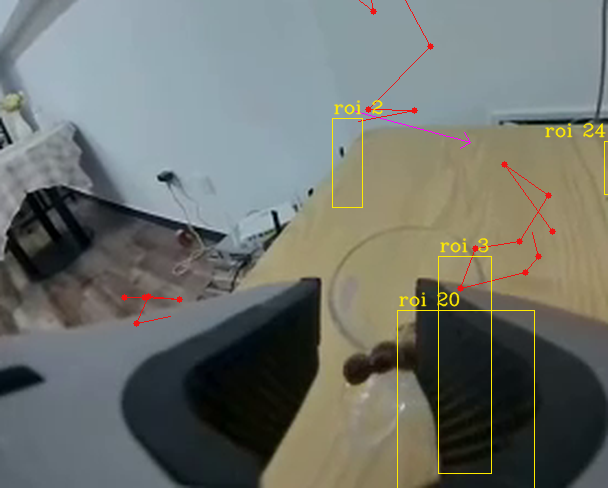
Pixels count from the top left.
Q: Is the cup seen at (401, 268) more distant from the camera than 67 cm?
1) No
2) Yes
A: 1
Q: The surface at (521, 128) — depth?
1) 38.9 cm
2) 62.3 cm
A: 1
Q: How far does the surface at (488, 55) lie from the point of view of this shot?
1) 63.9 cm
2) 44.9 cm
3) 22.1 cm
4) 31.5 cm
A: 2
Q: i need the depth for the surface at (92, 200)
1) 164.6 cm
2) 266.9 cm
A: 2
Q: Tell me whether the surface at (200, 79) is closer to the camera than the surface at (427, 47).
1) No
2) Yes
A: 1
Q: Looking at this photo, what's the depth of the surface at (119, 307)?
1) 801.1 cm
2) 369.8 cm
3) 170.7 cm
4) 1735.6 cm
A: 3
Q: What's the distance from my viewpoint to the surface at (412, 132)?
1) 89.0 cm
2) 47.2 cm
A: 2
